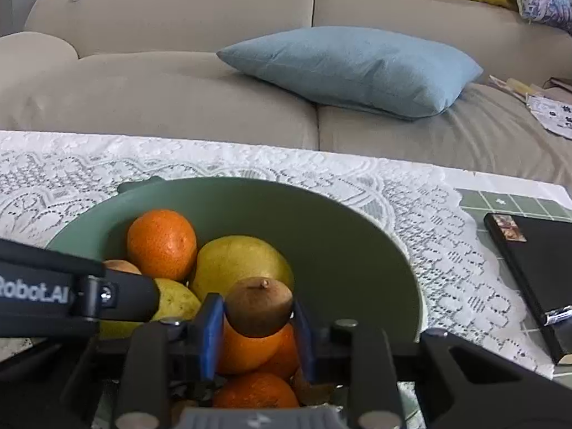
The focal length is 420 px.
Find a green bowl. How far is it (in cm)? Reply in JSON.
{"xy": [350, 271], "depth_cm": 25.0}
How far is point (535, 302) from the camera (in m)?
0.284
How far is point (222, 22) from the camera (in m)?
1.155
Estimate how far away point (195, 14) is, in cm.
115.5
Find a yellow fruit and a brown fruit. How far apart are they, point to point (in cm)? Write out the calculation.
Yellow fruit: at (230, 258), depth ≈ 24.4 cm
Brown fruit: at (258, 303), depth ≈ 13.6 cm
Offset in the image plane ≈ 1.7 cm
Depth offset = 24.4 - 13.6 = 10.8 cm
Distance = √(offset in the image plane² + depth offset²) = √(1.7² + 10.8²) = 10.9 cm
